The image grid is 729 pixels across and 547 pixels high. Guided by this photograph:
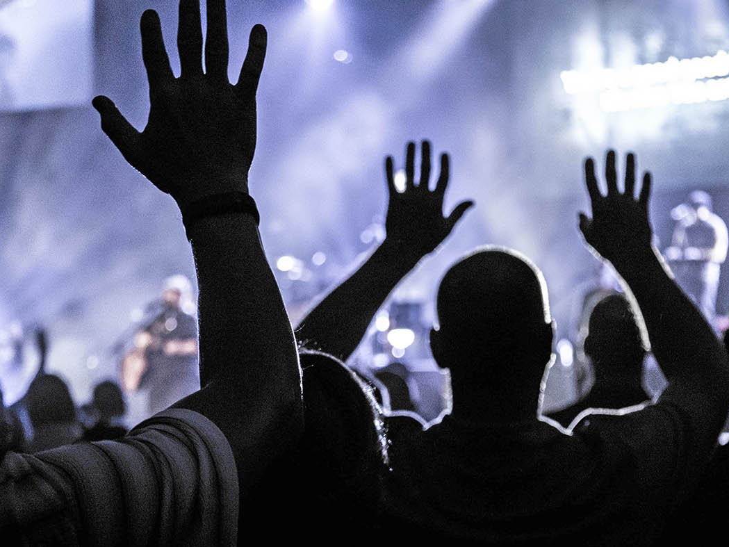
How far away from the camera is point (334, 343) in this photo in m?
1.72

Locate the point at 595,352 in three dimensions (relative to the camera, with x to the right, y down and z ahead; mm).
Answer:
(767, 261, 2777)

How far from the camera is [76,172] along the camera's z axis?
11.0 m

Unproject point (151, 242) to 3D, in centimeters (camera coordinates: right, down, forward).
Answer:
(-322, -46, 1245)

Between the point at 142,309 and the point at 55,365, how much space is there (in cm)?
148

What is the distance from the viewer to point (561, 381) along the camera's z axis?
8.55m

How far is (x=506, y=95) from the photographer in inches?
503

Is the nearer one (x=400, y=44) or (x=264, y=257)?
(x=264, y=257)

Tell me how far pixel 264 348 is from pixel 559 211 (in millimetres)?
12847

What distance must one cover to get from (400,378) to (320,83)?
1015 centimetres

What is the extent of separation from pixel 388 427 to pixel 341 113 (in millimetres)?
12182

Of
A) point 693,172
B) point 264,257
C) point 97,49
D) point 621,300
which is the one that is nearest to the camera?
point 264,257

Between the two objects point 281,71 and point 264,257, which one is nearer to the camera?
point 264,257

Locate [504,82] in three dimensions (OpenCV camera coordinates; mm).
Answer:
(2143, -2936, 12777)

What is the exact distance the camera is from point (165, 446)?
2.51 feet

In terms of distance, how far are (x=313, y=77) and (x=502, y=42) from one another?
2974 mm

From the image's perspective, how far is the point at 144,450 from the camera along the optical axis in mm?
759

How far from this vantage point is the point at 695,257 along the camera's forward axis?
36.6 ft

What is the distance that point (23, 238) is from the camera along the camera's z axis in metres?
10.6

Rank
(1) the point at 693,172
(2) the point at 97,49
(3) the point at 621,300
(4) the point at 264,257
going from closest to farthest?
(4) the point at 264,257 → (3) the point at 621,300 → (2) the point at 97,49 → (1) the point at 693,172

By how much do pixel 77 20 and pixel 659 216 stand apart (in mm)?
8821

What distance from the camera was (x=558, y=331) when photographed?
12399 millimetres

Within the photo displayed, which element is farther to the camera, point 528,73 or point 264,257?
point 528,73
